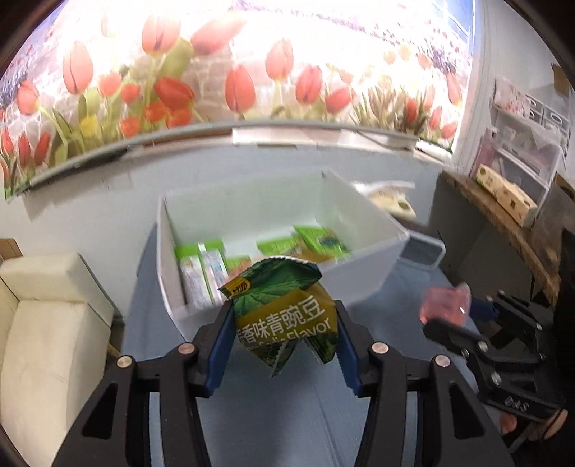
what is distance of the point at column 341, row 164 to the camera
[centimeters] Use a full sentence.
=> Seen from the camera, the point at column 341, row 164 lies at a depth of 51.9 cm.
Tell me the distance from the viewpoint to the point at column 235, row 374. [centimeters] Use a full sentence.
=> Along the camera's viewing axis, the point at column 235, row 374 is 22.6 cm out.
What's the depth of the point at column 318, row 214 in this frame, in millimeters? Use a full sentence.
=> Along the camera's viewing axis, the point at column 318, row 214 is 442 mm out.
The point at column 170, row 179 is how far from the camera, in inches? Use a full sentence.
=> From the lens, the point at column 170, row 179 is about 17.8 in away.
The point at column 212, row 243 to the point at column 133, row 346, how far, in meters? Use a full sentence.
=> distance from the point at column 212, row 243 to the point at column 133, row 346 is roughly 0.204 m
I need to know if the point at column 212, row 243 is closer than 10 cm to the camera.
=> no
